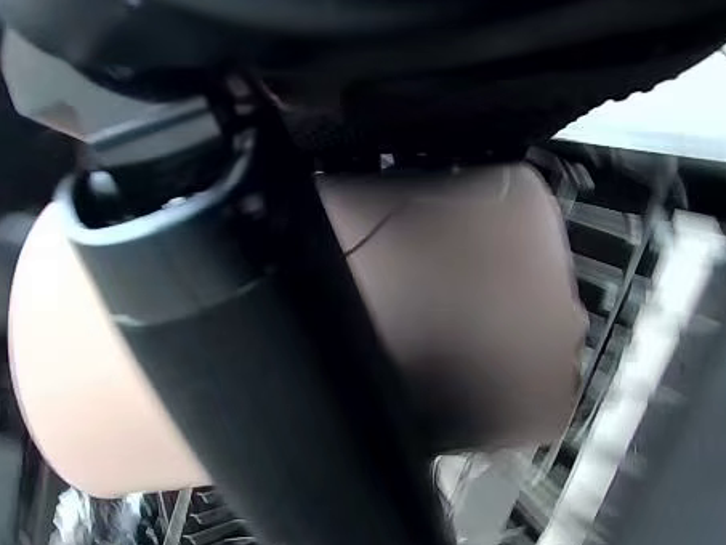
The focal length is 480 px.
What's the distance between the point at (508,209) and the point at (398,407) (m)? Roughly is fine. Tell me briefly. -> Best guess: 0.04 meters.
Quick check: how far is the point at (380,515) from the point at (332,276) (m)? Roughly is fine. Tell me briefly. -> Around 0.04 meters.
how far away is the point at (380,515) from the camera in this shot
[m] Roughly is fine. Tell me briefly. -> About 0.08 meters from the camera.
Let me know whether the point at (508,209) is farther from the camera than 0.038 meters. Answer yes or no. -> Yes
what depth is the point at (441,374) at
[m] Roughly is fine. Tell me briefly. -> Roughly 0.09 meters from the viewpoint.
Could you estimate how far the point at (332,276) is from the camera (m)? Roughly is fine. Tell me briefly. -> Close to 0.07 meters.
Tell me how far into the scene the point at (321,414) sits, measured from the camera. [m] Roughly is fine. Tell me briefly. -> Close to 0.07 meters.
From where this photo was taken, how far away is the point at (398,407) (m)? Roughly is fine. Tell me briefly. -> Roughly 0.08 meters.
